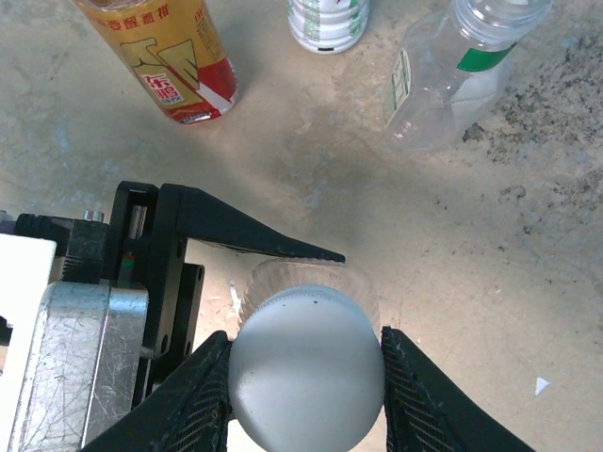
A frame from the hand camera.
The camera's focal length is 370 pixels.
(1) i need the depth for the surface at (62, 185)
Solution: 31 cm
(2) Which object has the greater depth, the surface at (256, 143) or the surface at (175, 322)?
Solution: The surface at (256, 143)
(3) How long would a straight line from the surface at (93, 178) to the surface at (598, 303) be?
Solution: 42 cm
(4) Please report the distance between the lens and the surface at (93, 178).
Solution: 31 cm
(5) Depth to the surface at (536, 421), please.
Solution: 28 cm
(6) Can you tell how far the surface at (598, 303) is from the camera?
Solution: 29 cm
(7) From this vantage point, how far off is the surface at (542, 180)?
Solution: 30 cm
